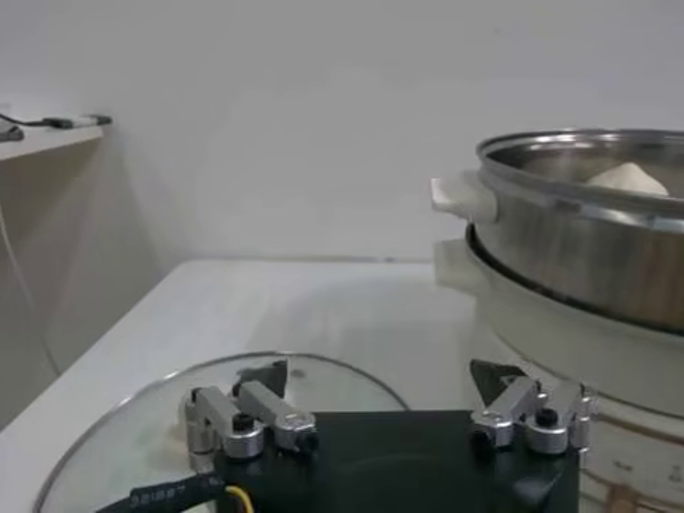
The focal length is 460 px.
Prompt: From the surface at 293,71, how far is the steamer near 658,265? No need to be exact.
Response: 0.52 m

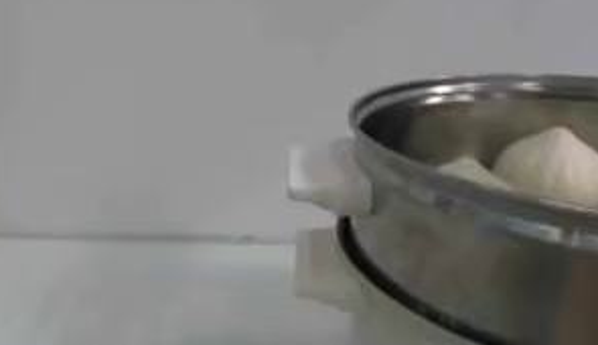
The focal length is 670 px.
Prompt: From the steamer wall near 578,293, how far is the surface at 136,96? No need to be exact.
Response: 0.51 m

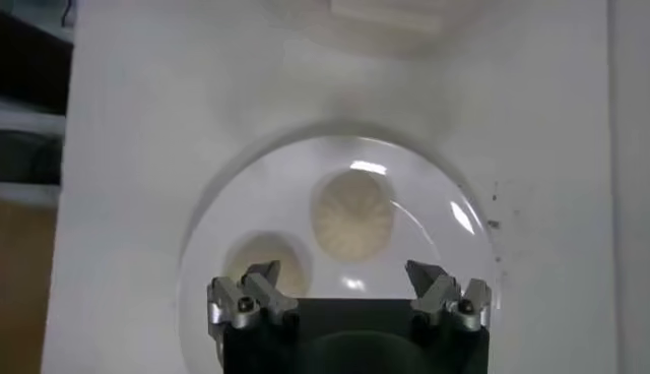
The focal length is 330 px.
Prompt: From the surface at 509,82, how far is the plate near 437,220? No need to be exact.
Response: 0.18 m

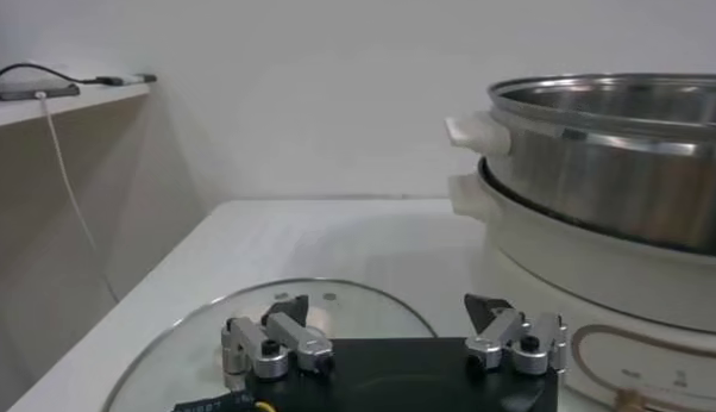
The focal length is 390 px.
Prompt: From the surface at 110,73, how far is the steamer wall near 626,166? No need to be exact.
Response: 0.74 m

